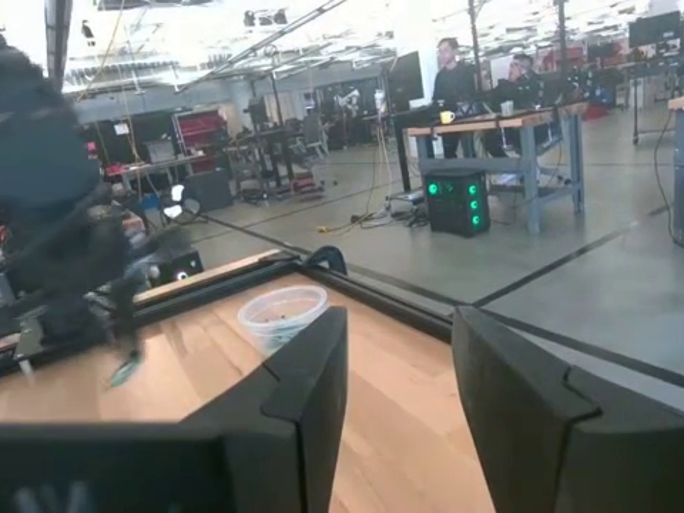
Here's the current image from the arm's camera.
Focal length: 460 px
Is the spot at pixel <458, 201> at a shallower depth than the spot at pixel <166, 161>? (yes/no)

yes

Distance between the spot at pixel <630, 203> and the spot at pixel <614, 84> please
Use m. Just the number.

1.04

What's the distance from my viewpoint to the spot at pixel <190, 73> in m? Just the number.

4.69

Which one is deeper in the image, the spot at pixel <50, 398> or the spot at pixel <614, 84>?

spot at pixel <614, 84>

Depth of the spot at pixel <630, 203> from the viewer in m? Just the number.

3.39

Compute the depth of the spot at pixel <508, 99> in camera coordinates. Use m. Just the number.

3.31

